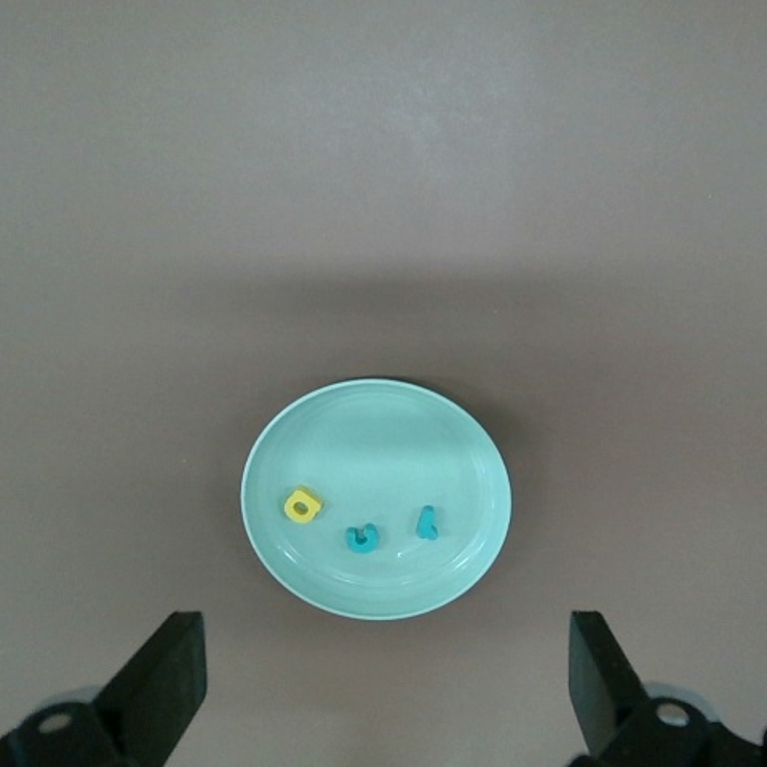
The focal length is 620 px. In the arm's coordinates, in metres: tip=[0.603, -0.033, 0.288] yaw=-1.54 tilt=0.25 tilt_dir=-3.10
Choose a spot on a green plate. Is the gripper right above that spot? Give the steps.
Green plate: pixel (377, 408)
Where the gripper would land: (411, 339)
Gap right in the image ~ -0.026 m
Gap up in the image ~ -0.050 m
Image right, in the arm's axes = (cos(yaw), sin(yaw)) = (cos(-1.54), sin(-1.54)) = (0.031, -1.000)
Image up, in the arm's axes = (-sin(yaw), cos(yaw)) = (1.000, 0.031)
Move = gap right * image right + gap up * image up = -0.026 * (0.031, -1.000) + (-0.050) * (1.000, 0.031) = (-0.051, 0.024) m
Goal = tip + move = (0.603, -0.033) + (-0.051, 0.024) = (0.552, -0.009) m
Distance to move = sqrt((-0.051)**2 + 0.024**2) = 0.056 m
Lined up (within 0.02 m)? 0.056 >= 0.02, so no
